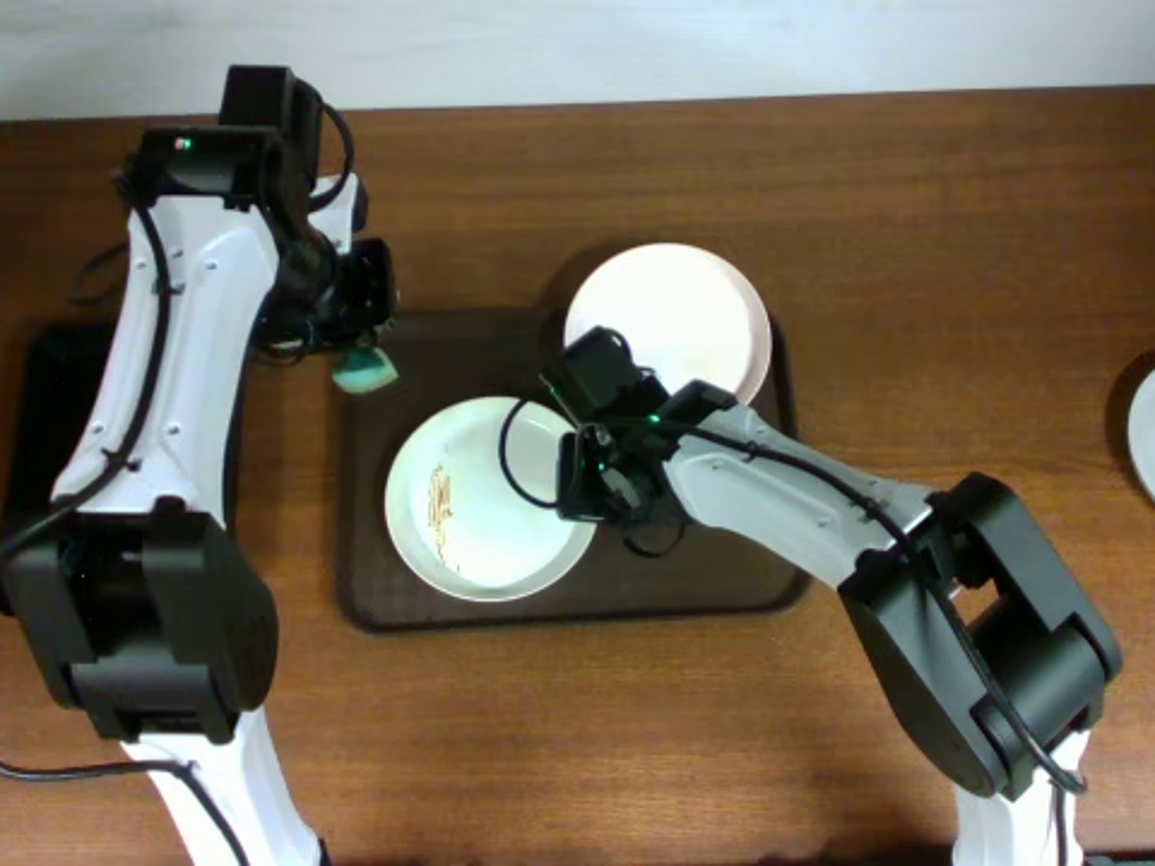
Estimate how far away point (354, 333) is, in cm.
76.5
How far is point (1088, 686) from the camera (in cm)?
50.6
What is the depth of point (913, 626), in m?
0.483
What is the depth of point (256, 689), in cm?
53.6
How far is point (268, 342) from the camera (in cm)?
75.0
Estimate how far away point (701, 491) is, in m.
0.641
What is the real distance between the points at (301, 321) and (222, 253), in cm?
18.3
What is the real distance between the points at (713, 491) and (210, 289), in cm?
29.1
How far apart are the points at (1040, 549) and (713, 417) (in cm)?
21.5
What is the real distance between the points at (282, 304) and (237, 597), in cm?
25.5
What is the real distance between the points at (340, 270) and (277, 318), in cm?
6.4
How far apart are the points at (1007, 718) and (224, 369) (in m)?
0.405
